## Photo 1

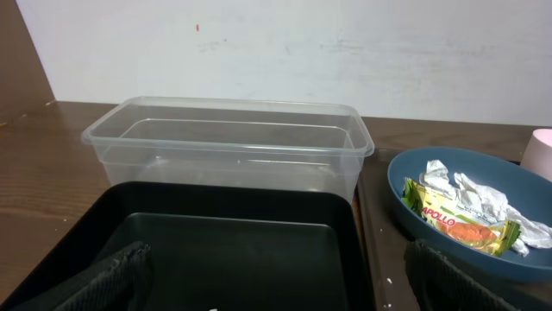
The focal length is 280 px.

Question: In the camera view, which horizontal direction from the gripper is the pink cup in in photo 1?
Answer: Right

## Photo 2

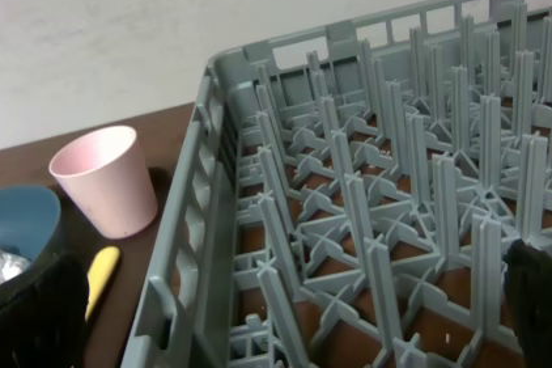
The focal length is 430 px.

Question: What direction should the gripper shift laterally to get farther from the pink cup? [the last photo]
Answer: Right

